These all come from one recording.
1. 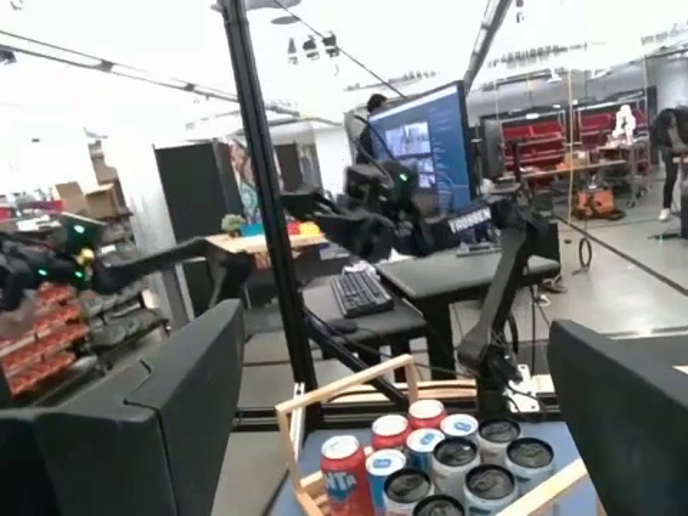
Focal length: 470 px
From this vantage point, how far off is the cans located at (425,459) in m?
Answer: ~0.59 metres.
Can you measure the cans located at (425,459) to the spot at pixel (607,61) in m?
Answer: ~4.76 metres.
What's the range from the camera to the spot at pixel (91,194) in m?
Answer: ~4.40 metres.
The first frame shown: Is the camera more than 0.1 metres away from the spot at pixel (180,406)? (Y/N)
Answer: N.
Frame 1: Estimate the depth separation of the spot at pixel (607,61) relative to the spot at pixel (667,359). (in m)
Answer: ~1.67 metres.
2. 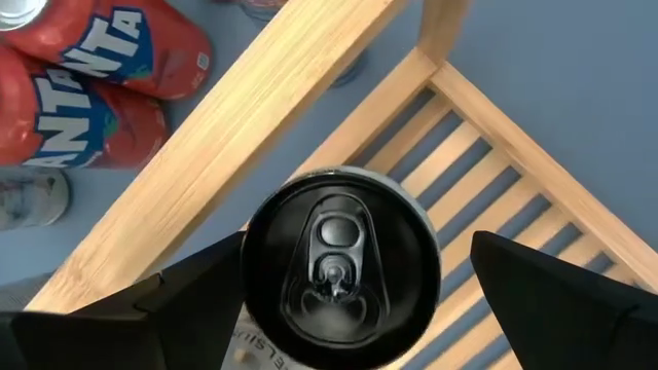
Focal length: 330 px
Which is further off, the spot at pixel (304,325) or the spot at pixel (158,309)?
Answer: The spot at pixel (304,325).
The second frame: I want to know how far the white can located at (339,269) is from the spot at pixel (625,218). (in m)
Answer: ~0.23 metres.
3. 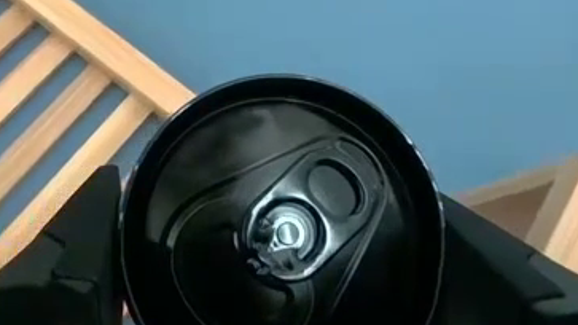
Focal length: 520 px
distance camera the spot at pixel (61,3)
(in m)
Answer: ~0.24 metres.
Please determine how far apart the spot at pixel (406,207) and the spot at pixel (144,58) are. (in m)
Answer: ~0.19 metres.
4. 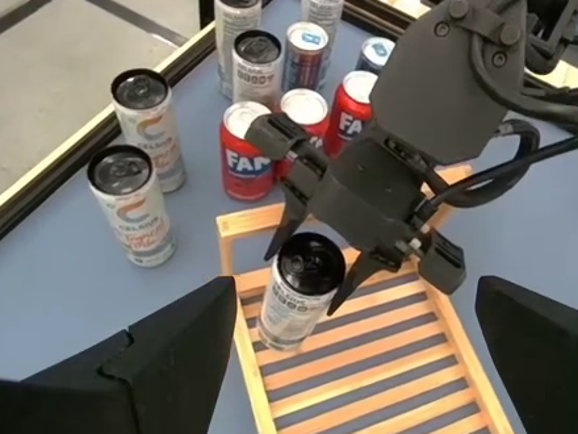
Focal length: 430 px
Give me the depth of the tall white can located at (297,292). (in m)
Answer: ~0.33 metres.
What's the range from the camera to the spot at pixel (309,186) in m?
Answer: ~0.31 metres.
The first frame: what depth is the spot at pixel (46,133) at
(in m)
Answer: ~4.16 metres.
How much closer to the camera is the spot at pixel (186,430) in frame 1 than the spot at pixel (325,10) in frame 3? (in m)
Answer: 0.24 metres.
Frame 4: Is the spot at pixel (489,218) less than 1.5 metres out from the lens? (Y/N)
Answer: Y.
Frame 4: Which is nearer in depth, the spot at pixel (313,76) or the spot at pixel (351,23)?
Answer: The spot at pixel (313,76).
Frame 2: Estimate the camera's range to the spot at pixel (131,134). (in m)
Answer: ~0.22 metres.
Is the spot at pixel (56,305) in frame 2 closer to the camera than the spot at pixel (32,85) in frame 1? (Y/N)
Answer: Y.
